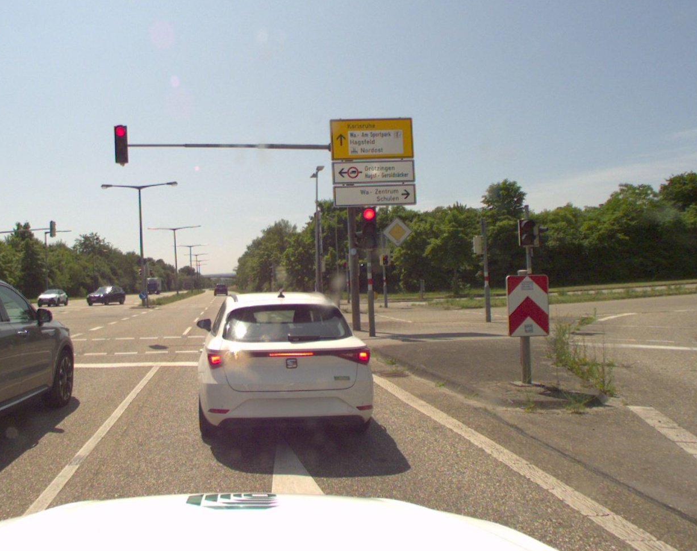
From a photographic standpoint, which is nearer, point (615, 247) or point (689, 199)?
point (615, 247)

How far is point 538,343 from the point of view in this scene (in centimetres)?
1291

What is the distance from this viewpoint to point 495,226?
192 ft

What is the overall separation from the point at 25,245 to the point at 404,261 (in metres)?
48.8

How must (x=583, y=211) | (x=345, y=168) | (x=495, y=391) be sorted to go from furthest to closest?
(x=583, y=211)
(x=345, y=168)
(x=495, y=391)

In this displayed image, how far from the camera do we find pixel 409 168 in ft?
59.0

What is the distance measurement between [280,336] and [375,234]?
419 inches

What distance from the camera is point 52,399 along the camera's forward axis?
624cm

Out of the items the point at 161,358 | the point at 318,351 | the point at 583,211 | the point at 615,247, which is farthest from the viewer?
the point at 583,211

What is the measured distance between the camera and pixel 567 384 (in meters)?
7.74

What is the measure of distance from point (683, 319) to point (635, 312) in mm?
2975

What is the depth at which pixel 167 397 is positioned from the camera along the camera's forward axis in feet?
23.5

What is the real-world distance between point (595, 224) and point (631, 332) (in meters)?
50.3

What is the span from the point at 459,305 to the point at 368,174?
13974mm

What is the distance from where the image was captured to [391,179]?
58.4ft

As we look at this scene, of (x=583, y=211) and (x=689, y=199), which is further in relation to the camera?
(x=583, y=211)

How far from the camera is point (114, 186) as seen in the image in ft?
124

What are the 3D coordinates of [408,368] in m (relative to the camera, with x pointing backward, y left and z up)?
(-9.74, -0.89, -1.55)

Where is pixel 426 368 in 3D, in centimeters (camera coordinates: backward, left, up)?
(-929, -113, -147)

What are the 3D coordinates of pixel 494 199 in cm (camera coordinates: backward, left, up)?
(-6110, -1383, 760)

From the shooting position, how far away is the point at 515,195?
60583 millimetres

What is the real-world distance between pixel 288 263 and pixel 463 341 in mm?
52334

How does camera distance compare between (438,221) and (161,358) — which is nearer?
(161,358)
